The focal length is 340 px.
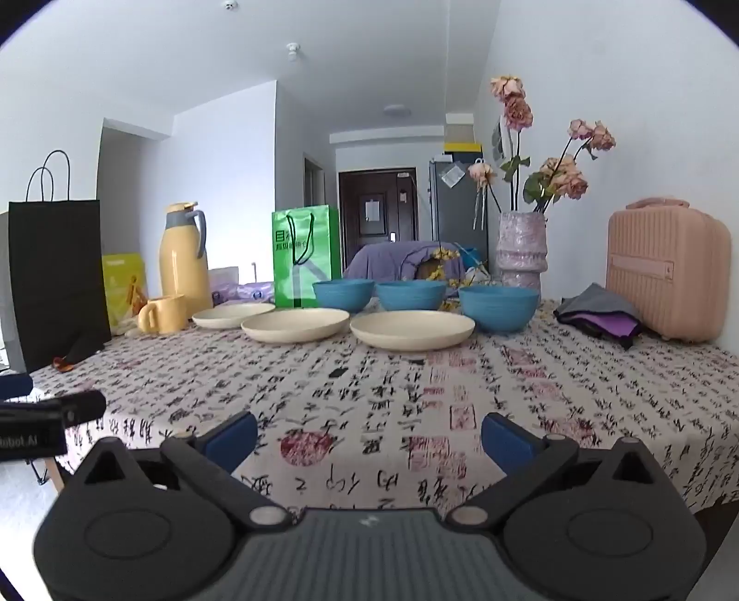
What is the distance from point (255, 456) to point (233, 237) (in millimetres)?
3294

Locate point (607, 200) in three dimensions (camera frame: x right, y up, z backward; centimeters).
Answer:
(74.4, 42.0, -83.2)

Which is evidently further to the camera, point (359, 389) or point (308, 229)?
point (308, 229)

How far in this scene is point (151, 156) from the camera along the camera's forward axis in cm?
303.4

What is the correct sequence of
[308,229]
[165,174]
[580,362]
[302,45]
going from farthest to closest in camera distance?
[165,174] > [302,45] > [308,229] > [580,362]

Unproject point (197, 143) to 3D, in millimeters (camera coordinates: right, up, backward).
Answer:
(-1851, 2047, -2922)

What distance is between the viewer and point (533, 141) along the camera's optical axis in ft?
4.93

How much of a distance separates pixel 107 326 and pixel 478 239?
127.15 inches

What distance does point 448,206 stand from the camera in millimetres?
3206

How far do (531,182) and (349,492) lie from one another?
2.527 feet

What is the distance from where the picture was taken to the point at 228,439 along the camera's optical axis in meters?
0.11

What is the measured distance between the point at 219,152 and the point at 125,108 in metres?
1.22

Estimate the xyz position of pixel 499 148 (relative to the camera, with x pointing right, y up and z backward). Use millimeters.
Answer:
(965, 1397, -2178)

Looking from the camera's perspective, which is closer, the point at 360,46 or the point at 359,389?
the point at 359,389

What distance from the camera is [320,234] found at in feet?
2.87

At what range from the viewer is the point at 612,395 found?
0.29 meters

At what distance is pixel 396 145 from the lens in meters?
4.67

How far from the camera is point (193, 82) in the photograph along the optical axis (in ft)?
7.68

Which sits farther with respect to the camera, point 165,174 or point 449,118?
point 449,118

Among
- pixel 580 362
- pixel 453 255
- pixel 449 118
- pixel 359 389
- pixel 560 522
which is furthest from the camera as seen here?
pixel 449 118

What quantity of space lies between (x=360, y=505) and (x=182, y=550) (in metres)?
0.22

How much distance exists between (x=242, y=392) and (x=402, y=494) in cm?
21.6

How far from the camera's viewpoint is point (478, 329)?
0.58 metres
